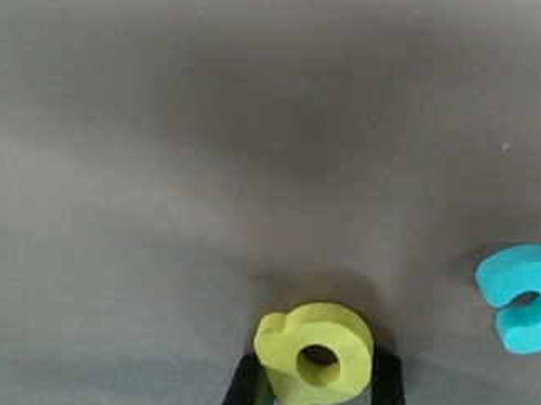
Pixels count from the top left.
Input: Estimate the camera's range to pixel (407, 264). In centimeters, please.
Output: 14.6cm
Input: Find the depth of pixel (268, 243). In centimeters, please.
Output: 14.7cm
Input: From this vantage point, how far off is pixel (234, 178), in centimeters?
Output: 14.0cm
Input: How far is pixel (155, 20) from me, looking through this camera, in centimeters?
Output: 12.7cm
Input: Distance between pixel (234, 178) and pixel (487, 201) please
In centimeters, please.
Output: 5.5cm
